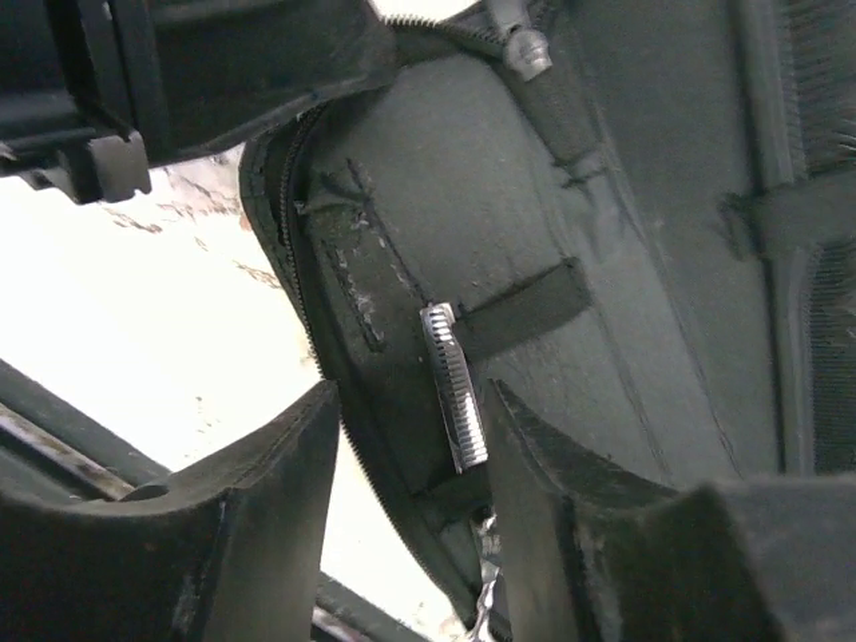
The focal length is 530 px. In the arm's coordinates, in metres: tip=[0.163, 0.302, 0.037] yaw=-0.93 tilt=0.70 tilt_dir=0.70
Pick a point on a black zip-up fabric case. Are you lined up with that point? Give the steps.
Black zip-up fabric case: pixel (586, 206)
Where the gripper would land if it went straight down: (416, 371)
Offset right in the image: about 0.052 m
Offset up in the image: about 0.053 m
Image right, in the arm's axes = (cos(yaw), sin(yaw)) = (cos(-0.93), sin(-0.93)) = (0.598, -0.802)
Image up, in the arm's axes = (-sin(yaw), cos(yaw)) = (0.802, 0.598)
Move = offset right * image right + offset up * image up = 0.052 * (0.598, -0.802) + 0.053 * (0.802, 0.598) = (0.074, -0.010) m
New position = tip + move = (0.163, 0.302) + (0.074, -0.010) = (0.237, 0.292) m
Distance to move = sqrt(0.074^2 + (-0.010)^2) = 0.075 m
Lined up (within 0.02 m)? 0.075 >= 0.02, so no
